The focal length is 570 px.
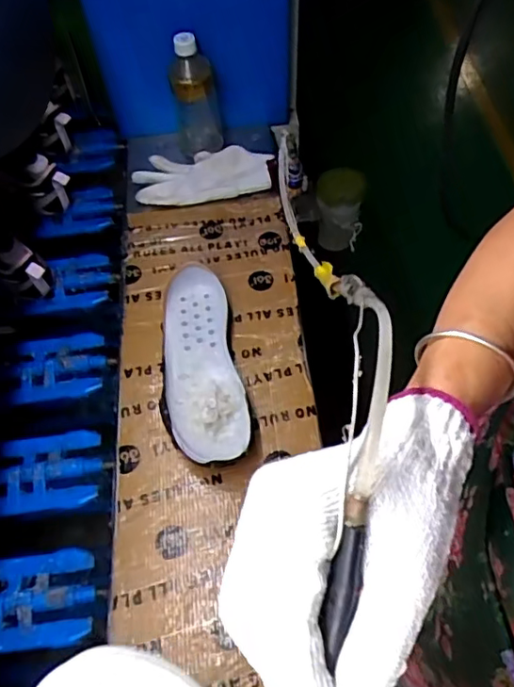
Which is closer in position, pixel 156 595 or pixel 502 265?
pixel 502 265

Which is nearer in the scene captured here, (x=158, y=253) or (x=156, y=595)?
(x=156, y=595)

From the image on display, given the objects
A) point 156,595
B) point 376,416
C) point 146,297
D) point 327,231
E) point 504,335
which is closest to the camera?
point 376,416

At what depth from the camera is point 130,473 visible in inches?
24.84

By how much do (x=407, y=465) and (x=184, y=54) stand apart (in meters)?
0.666

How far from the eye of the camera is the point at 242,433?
0.626 metres

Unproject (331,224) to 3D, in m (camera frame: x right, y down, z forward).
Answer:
(0.120, -0.190, 0.905)

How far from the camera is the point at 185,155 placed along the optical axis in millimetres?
849

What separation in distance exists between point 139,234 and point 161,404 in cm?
27.1

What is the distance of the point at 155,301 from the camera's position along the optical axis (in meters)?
0.743

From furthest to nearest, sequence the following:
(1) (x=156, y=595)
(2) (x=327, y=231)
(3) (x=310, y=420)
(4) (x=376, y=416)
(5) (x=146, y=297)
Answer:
(2) (x=327, y=231), (5) (x=146, y=297), (3) (x=310, y=420), (1) (x=156, y=595), (4) (x=376, y=416)

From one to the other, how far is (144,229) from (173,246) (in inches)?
1.94

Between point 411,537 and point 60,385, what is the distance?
1.905 feet

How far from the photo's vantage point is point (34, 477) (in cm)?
65.7

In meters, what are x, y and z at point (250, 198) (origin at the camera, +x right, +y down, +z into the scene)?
(-0.009, -0.212, 0.826)

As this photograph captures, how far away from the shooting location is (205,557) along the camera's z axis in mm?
588

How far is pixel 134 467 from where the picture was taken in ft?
2.081

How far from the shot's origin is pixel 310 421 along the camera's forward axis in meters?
0.663

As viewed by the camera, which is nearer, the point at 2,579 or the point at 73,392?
the point at 2,579

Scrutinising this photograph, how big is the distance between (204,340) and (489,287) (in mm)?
407

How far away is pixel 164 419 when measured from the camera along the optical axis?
0.638m

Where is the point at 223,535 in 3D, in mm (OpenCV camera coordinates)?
(-35, 199, 599)

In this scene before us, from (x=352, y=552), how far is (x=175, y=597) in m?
0.406
